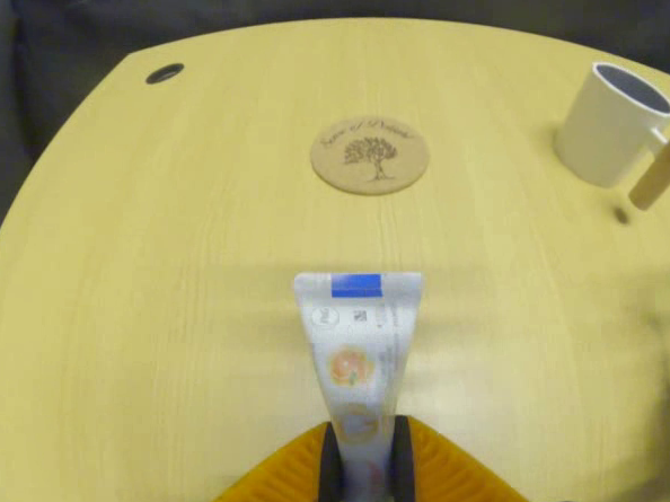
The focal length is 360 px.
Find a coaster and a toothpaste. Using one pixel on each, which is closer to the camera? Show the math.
Coaster: at (369, 150), depth ≈ 28.5 cm
Toothpaste: at (349, 355), depth ≈ 10.7 cm
Compare the depths: 10.7 < 28.5
Answer: toothpaste
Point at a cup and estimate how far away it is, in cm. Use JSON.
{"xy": [619, 116], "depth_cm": 21.4}
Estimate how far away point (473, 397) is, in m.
0.19
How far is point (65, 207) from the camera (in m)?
0.27
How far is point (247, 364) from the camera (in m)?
0.20
